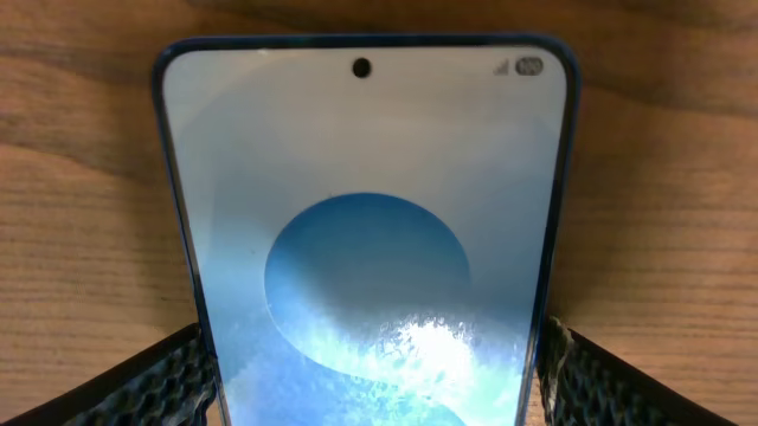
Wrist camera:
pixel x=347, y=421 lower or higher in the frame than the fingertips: lower
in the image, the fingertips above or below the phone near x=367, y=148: below
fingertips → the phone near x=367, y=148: 5 centimetres
